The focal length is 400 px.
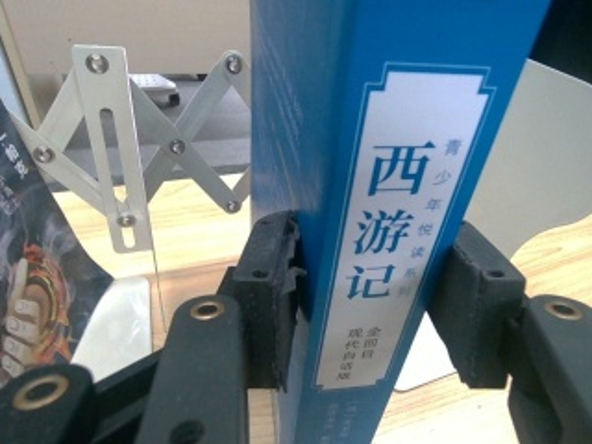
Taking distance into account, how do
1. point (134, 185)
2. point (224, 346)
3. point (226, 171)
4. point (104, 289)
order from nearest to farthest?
point (224, 346) < point (134, 185) < point (104, 289) < point (226, 171)

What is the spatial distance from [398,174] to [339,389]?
0.221 ft

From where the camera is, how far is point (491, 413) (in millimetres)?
233

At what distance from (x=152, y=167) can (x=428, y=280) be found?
0.669 feet

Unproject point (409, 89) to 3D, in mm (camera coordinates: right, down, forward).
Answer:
(17, -20, 60)

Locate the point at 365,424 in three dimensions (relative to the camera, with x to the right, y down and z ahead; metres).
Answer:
(0.023, 0.068, 0.133)

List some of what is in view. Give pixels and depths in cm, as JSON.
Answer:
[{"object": "blue book", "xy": [387, 185], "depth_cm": 7.0}]

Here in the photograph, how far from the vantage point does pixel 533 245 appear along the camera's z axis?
365mm

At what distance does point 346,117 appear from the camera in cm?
6.2

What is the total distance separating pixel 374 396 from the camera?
0.12m

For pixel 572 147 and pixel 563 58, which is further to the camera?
pixel 563 58

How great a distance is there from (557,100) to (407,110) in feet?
0.63

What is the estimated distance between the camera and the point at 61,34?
118.4cm

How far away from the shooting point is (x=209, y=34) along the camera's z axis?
4.302 feet

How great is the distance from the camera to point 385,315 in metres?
0.09

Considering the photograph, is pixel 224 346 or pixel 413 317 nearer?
pixel 224 346

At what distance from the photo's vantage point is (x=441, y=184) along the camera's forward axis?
7.2cm

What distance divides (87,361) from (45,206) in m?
0.09
